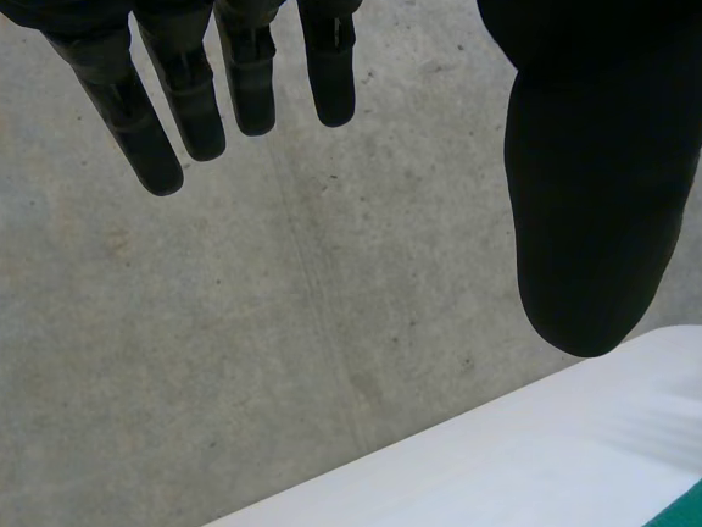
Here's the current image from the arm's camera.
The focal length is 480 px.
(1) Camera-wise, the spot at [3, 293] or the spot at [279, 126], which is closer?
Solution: The spot at [3, 293]
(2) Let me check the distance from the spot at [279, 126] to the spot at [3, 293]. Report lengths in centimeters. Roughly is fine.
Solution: 44 cm
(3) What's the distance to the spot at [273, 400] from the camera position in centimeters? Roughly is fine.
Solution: 69 cm
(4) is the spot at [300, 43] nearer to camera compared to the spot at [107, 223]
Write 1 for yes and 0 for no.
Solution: 0
